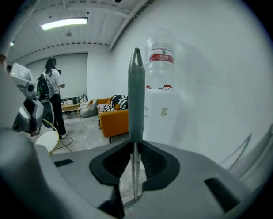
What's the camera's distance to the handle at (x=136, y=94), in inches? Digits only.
3.2

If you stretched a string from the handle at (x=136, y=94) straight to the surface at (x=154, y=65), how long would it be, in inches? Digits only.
18.7

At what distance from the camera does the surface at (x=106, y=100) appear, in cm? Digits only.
225.0

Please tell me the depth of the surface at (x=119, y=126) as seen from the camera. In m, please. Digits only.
1.005

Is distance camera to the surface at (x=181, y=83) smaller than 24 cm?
no

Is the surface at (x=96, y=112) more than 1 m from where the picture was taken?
yes

